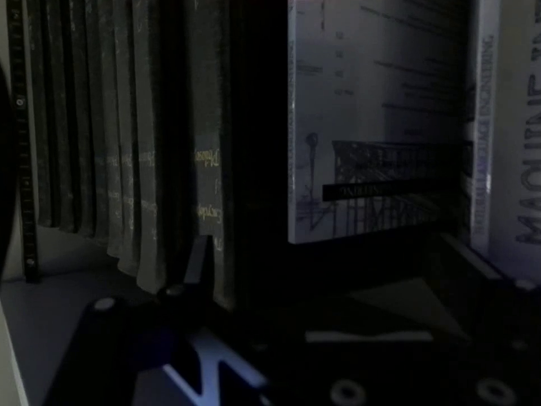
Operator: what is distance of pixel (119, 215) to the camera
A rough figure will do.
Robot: ~29 cm
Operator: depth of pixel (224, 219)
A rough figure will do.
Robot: ~18 cm
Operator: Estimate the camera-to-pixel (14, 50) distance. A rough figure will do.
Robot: ~43 cm
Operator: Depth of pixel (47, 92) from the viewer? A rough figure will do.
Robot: ~42 cm
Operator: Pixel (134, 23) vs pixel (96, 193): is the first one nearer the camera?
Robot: yes
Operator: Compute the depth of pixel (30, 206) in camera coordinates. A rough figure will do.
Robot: ~45 cm
